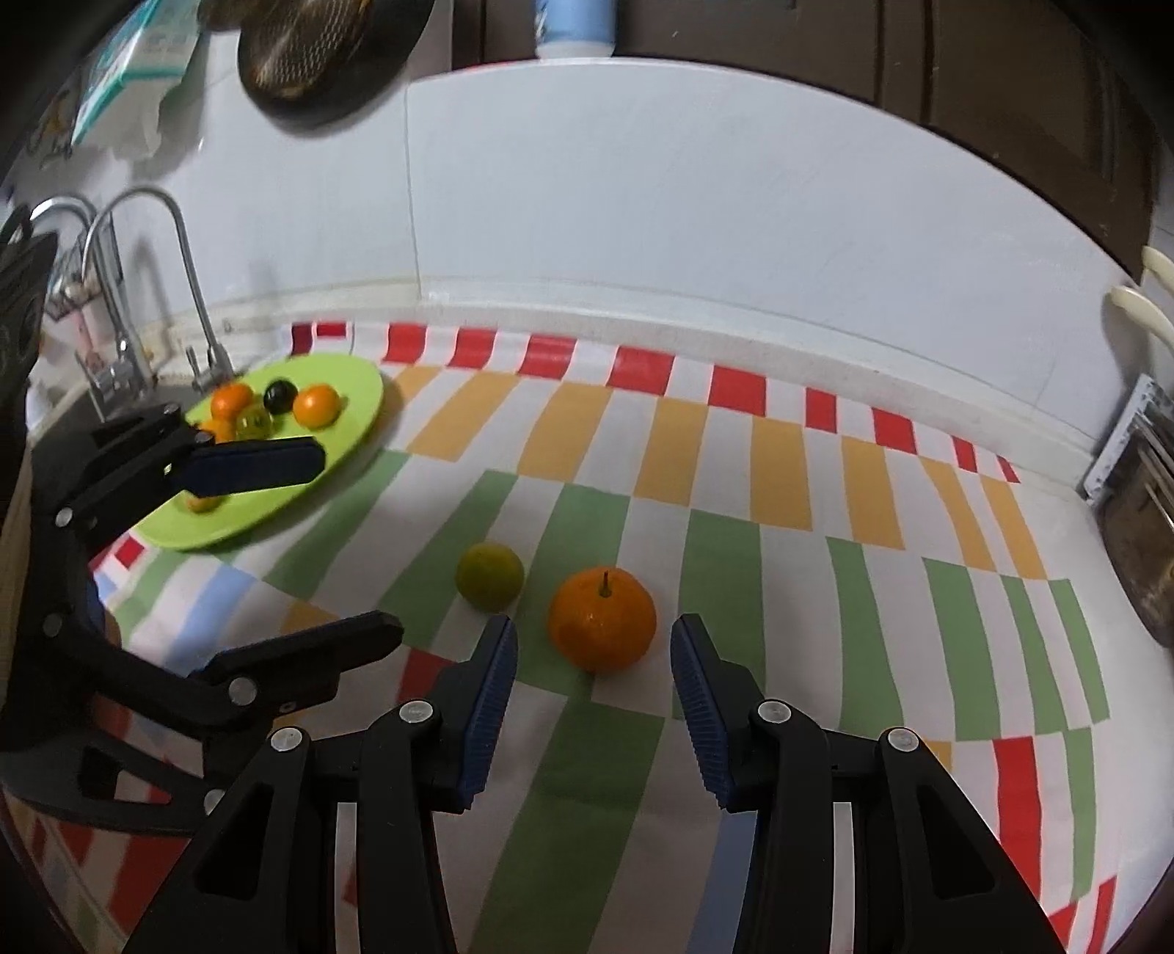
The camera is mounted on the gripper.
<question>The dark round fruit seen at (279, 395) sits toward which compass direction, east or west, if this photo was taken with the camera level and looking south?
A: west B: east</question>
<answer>B</answer>
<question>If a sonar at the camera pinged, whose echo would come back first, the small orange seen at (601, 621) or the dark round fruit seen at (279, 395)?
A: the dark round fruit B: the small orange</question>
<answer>B</answer>
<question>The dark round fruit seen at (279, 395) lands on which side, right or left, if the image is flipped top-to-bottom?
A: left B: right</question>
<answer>A</answer>
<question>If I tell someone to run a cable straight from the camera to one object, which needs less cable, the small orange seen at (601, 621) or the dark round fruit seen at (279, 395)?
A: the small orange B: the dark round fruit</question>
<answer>A</answer>
